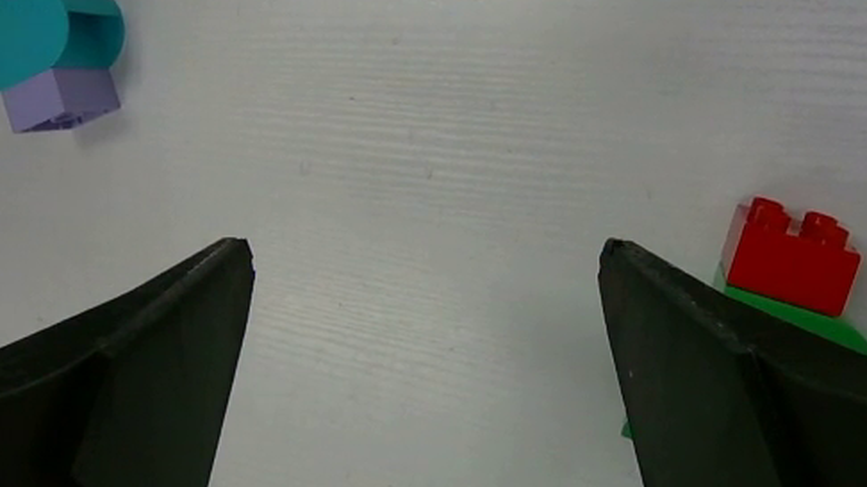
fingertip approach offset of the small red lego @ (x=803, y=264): 2.6 centimetres
